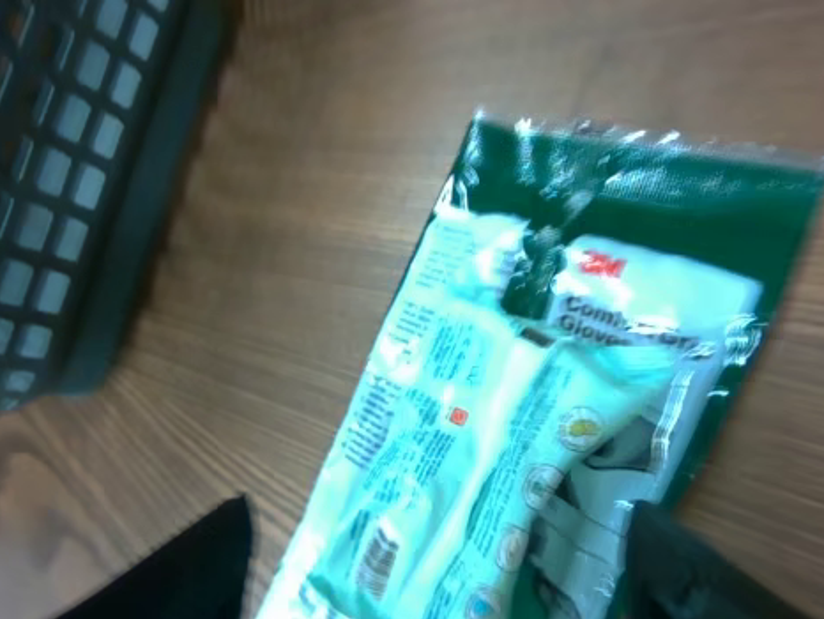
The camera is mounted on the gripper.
Question: Which of left or right would make the claim 'the packet at (x=618, y=232) isn't on the gripper's ___' a lie, judging by the camera view?
Answer: Right

Question: With x increasing rightward, is the step dx from the packet at (x=618, y=232) to the image centre positive?
Answer: No

